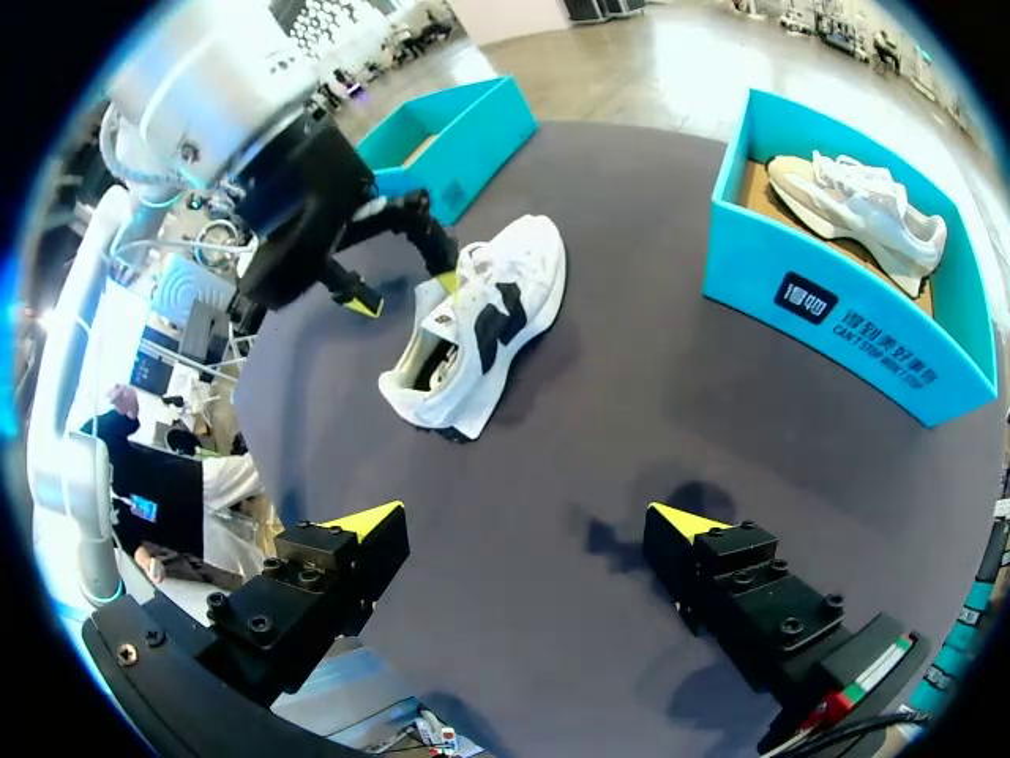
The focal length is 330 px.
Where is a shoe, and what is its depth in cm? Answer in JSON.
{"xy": [444, 386], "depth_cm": 30.9}
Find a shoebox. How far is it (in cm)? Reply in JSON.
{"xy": [783, 292], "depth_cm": 22.9}
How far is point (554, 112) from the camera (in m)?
1.753
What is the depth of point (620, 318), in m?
0.352
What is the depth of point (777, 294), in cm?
23.7
